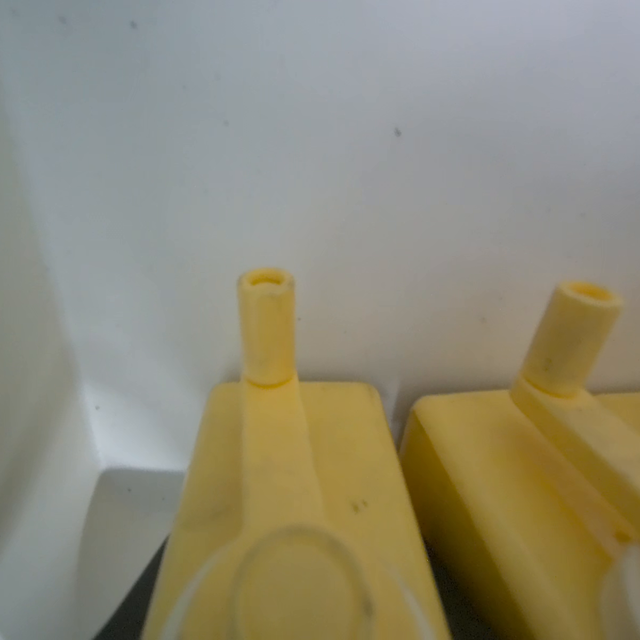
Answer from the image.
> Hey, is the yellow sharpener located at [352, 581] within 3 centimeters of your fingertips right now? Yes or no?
no
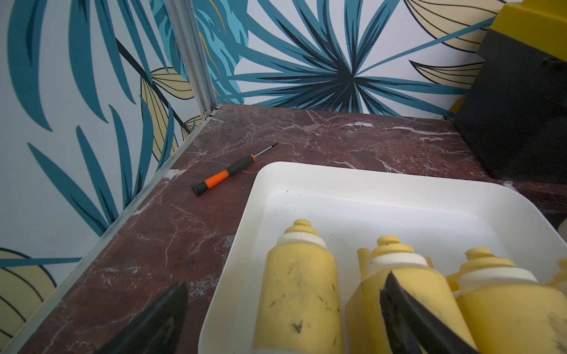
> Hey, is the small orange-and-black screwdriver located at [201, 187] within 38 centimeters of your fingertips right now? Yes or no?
yes
